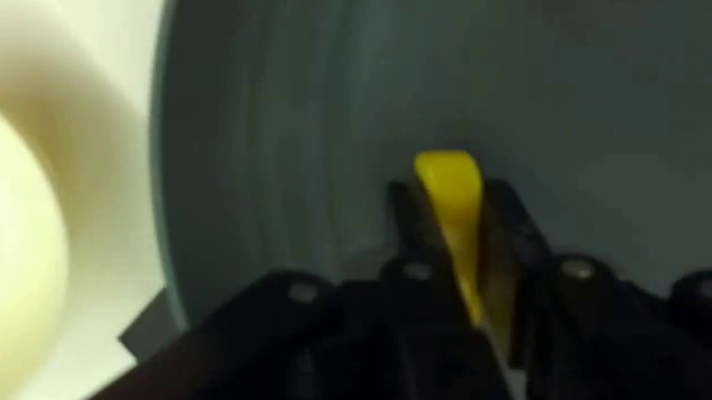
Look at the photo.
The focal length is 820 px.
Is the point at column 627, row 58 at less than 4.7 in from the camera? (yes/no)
No.
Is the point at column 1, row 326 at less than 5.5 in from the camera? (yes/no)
No.
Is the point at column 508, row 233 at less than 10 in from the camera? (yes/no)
Yes.
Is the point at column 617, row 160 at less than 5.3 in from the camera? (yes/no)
No.
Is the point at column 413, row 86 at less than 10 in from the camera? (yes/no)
Yes.
